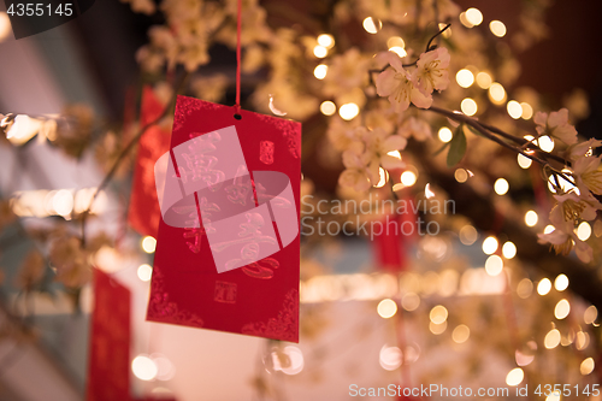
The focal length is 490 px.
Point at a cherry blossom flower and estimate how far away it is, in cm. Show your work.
Pixel: (400, 87)
Edges: (387, 52), (420, 107)
Apparent size = √((420 − 387)² + (107 − 52)²) = 64 px
True size ≈ 3.3 cm
Depth = focal length × true size / apparent size = 490 × 3.3 / 64 = 25.3 cm
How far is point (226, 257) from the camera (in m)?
0.25
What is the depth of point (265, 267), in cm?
25.5
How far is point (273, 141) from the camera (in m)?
0.28
